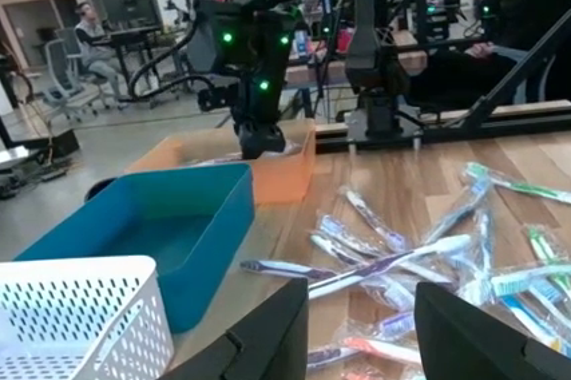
**Question:** For the tool to point directly at the white basket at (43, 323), does it move up or down in the camera picture?
(A) down
(B) up
**Answer:** A

**Question:** How far is the white basket displaced sideways from the gripper fingers?
(A) right: 26 centimetres
(B) left: 26 centimetres
**Answer:** B

**Question:** Would moving the gripper 36 centimetres in its pointing direction leave it still before the white basket?
(A) Yes
(B) No
**Answer:** B

